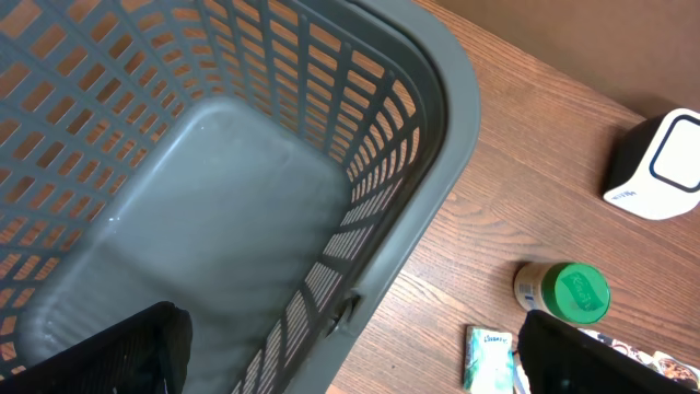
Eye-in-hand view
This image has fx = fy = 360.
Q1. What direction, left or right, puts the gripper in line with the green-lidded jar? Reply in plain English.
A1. For the green-lidded jar, it's right.

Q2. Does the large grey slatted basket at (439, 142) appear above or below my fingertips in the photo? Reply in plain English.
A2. In the photo, the large grey slatted basket at (439, 142) is above the fingertips.

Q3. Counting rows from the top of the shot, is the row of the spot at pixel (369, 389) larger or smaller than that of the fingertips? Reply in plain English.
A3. The row number is larger for the spot at pixel (369, 389).

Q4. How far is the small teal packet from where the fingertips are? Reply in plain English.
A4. Roughly 390mm.

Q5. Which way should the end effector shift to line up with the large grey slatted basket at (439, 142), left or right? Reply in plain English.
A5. Hmm, right.

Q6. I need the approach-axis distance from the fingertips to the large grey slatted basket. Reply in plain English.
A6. Approximately 112mm.

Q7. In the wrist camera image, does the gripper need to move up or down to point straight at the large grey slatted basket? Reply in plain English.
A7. Shift up.

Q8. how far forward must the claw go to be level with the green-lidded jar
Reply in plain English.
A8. The green-lidded jar is 227mm ahead.

